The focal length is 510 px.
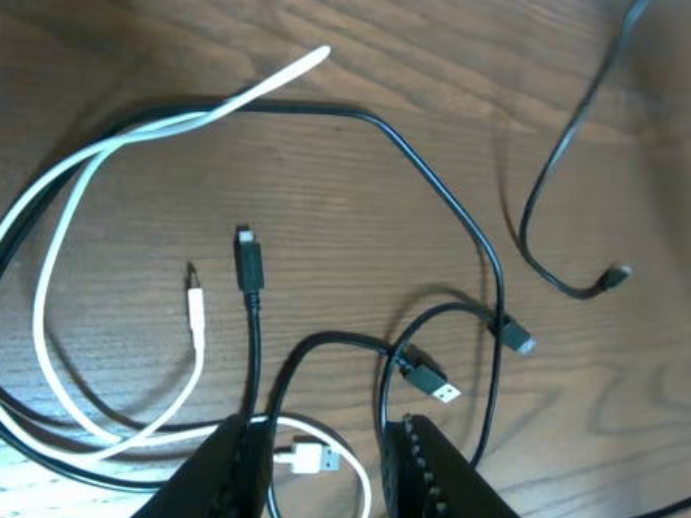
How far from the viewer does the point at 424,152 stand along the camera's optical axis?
291 mm

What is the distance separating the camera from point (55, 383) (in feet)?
0.59

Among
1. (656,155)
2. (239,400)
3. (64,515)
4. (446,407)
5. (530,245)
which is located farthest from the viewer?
(656,155)

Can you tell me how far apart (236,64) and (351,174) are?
77 mm

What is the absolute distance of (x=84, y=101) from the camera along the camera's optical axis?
0.19 m

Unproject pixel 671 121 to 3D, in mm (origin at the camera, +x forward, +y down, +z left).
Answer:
(453, -121, -287)

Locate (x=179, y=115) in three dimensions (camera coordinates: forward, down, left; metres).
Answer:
(0.209, -0.060, 0.070)

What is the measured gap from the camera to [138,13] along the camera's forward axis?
20.3 centimetres

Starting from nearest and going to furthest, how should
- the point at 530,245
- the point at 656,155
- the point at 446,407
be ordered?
1. the point at 446,407
2. the point at 530,245
3. the point at 656,155

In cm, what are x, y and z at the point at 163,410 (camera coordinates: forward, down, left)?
(21.0, 6.4, 7.7)

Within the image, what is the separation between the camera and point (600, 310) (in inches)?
15.47

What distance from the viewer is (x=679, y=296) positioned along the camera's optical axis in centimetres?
46.5

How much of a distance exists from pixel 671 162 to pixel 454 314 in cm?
29.4

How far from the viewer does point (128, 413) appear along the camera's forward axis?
20.2cm

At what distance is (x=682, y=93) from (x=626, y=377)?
10.30 inches

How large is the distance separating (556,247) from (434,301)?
0.12 m

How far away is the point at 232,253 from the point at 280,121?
67 millimetres

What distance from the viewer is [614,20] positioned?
40.0cm

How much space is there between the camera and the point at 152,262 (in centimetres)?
20.7

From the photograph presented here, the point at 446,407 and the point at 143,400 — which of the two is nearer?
the point at 143,400

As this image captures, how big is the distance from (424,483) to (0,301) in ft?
0.56

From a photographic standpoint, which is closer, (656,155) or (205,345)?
(205,345)
